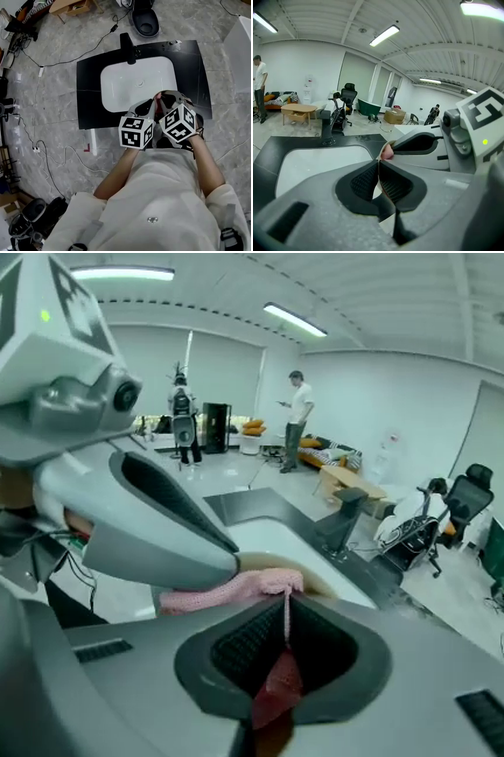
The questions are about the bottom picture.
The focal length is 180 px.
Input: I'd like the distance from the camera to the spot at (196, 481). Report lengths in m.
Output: about 2.552 m
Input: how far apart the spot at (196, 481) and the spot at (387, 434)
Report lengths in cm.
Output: about 313.1 cm
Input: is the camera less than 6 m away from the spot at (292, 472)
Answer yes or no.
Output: yes
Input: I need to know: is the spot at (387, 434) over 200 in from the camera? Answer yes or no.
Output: no
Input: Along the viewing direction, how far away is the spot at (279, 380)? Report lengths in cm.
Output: about 358.8 cm
